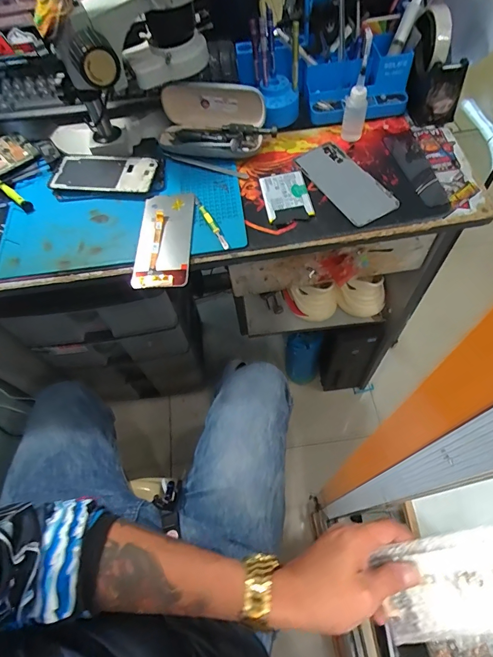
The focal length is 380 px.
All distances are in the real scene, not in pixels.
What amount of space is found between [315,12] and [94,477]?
75.8 cm

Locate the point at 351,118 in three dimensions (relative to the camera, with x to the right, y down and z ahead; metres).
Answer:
(0.155, -0.308, 0.559)

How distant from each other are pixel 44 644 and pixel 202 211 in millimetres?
485

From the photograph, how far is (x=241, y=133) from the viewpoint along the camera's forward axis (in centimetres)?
57.5

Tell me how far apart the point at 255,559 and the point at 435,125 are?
64.2cm

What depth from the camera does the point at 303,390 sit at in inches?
43.67

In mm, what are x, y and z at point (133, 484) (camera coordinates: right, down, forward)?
(-196, 269, 658)

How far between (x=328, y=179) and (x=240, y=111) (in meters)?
0.174

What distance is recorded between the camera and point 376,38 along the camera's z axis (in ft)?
1.906

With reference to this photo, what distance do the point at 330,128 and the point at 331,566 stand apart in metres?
0.586

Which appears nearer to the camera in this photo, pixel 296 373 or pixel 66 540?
pixel 66 540

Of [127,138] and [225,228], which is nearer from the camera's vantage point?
[225,228]

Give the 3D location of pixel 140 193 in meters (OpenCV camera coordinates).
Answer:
(-0.150, -0.192, 0.541)

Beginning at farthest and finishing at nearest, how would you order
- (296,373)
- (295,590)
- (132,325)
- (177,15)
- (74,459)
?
(296,373)
(132,325)
(74,459)
(177,15)
(295,590)

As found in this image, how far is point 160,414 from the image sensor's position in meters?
1.116

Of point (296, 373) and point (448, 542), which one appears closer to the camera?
point (448, 542)

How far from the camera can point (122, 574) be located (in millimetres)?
331

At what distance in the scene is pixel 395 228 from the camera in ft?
1.646

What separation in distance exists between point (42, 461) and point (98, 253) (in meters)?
0.322

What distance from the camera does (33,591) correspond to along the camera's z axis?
0.314 m

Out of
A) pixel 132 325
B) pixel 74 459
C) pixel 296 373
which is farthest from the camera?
pixel 296 373

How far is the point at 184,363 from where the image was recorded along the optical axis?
38.40 inches

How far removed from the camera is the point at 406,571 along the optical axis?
0.341 m
